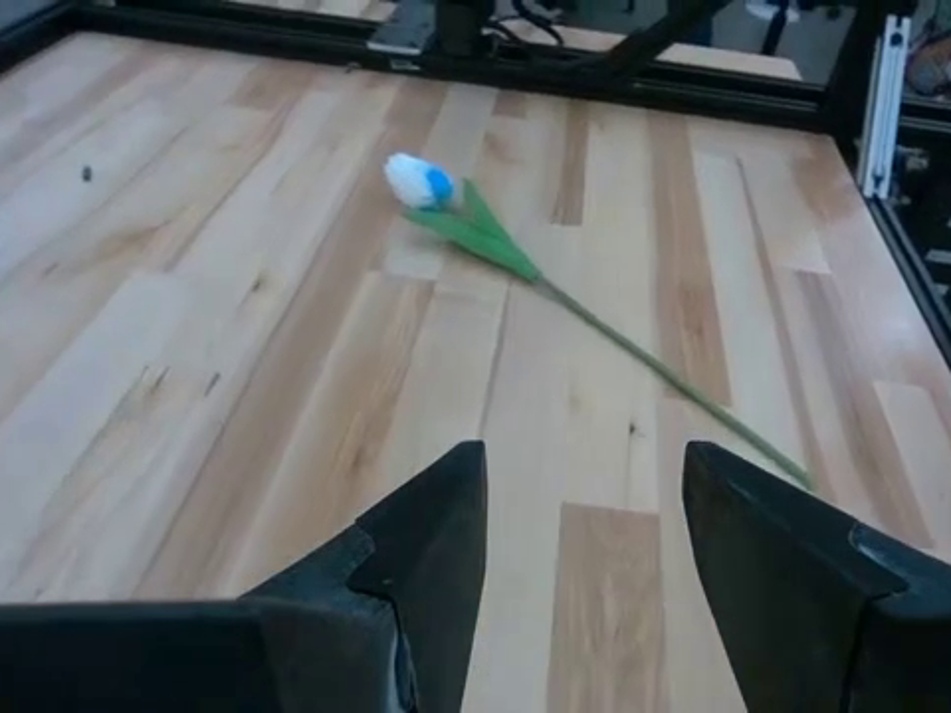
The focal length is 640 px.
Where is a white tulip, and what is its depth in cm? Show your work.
Pixel: (422, 185)
Edges: (384, 166), (450, 199)
Span in pixels = √((450 - 384)² + (199 - 166)²) = 74 px
Actual span ≈ 5.1 cm
Depth = focal length · actual span / span in pixels = 640 · 5.1 / 74 = 44.1 cm
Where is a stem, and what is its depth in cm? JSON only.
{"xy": [545, 286], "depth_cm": 40.7}
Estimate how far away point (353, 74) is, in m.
0.592
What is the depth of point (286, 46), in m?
0.595
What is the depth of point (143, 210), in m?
0.419
